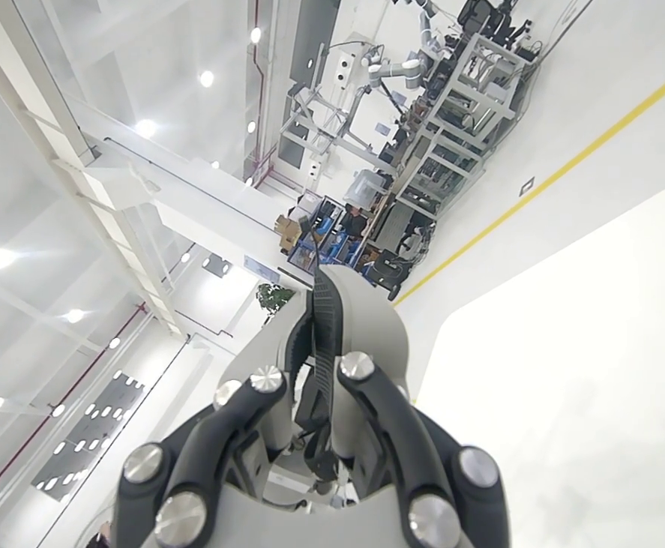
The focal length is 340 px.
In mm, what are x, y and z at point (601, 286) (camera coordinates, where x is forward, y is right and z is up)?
(447, 340, -18)

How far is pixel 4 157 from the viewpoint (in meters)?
3.239

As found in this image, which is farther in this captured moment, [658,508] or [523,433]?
[523,433]

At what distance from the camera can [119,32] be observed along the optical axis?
3.346 metres

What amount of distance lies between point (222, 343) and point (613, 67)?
6710 mm

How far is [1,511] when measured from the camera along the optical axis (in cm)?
511.4

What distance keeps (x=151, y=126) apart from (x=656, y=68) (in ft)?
16.262

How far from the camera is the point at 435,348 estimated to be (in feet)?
2.559

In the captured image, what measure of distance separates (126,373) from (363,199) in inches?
228.41

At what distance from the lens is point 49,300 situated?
4.620m

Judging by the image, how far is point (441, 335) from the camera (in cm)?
78.7

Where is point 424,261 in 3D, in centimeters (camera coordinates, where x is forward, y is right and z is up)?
(398.2, 106.1, 13.8)

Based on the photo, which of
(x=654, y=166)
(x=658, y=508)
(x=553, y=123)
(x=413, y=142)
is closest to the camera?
(x=658, y=508)

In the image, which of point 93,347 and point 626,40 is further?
point 93,347

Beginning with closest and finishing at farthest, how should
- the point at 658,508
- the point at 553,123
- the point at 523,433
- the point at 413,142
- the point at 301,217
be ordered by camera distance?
the point at 658,508 → the point at 523,433 → the point at 553,123 → the point at 413,142 → the point at 301,217

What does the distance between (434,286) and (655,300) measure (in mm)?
2925

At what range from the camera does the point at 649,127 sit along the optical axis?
169.1cm

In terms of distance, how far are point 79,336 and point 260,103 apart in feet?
17.373

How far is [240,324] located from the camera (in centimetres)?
678.0

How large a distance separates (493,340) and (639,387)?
10.05 inches

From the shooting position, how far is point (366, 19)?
5.267 m

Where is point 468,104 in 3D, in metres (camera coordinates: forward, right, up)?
(3.943, 1.519, 1.906)

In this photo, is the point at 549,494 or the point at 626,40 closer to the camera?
the point at 549,494
